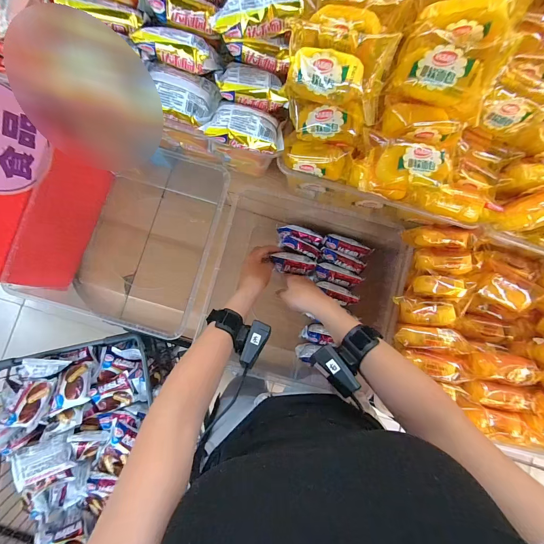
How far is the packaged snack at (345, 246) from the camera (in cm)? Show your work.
Edges: (324, 238), (370, 253)
Physical span ≈ 9.7 cm
Apparent span = √((370 - 324)² + (253 - 238)²) = 48 px
Focal length ≈ 280 px
Depth = focal length × physical span / apparent span = 280 × 9.7 / 48 = 56.6 cm
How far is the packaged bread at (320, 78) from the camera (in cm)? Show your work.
Edges: (287, 74), (363, 74)
Physical span ≈ 8.1 cm
Apparent span = 363 - 287 = 76 px
Depth = focal length × physical span / apparent span = 280 × 8.1 / 76 = 29.8 cm
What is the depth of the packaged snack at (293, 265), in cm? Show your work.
Edges: (270, 260), (316, 266)
Physical span ≈ 9.0 cm
Apparent span = √((316 - 270)² + (266 - 260)²) = 46 px
Depth = focal length × physical span / apparent span = 280 × 9.0 / 46 = 54.8 cm
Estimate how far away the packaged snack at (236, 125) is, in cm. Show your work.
Edges: (204, 123), (283, 149)
Physical span ≈ 10.2 cm
Apparent span = √((283 - 204)² + (149 - 123)²) = 83 px
Depth = focal length × physical span / apparent span = 280 × 10.2 / 83 = 34.4 cm
